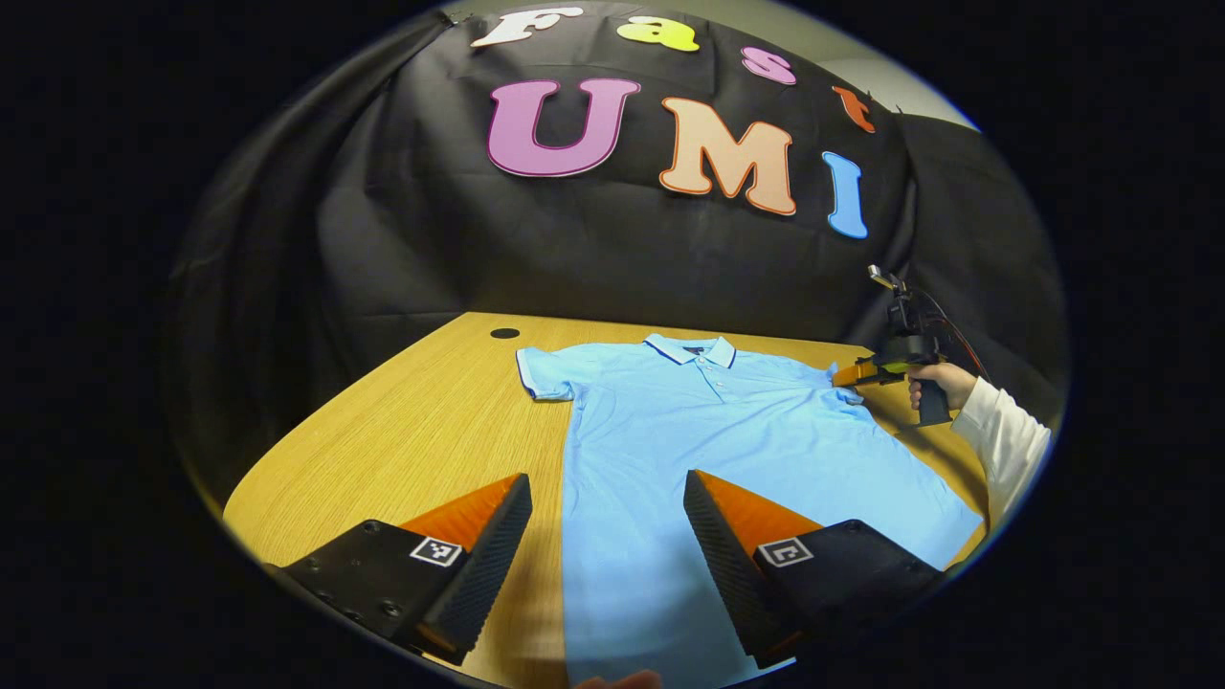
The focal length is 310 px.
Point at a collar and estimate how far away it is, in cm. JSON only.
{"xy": [721, 352], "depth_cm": 48.7}
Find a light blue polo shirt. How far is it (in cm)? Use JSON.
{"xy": [686, 403], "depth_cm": 34.3}
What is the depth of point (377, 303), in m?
0.535
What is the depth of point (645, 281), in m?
0.590
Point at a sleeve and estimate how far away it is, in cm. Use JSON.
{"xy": [559, 369], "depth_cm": 38.8}
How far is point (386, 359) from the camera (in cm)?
57.7
